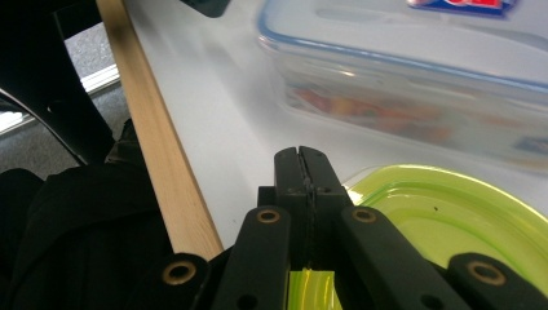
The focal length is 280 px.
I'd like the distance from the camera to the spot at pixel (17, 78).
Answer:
The spot at pixel (17, 78) sits about 0.336m away.
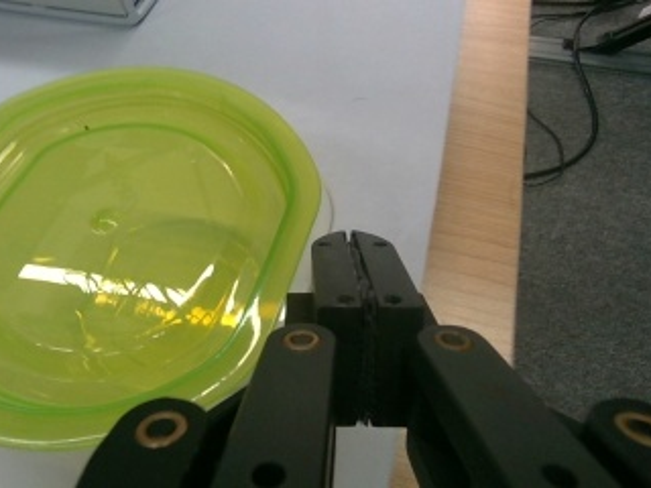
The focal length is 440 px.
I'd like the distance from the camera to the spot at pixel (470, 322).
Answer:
The spot at pixel (470, 322) sits about 0.182m away.
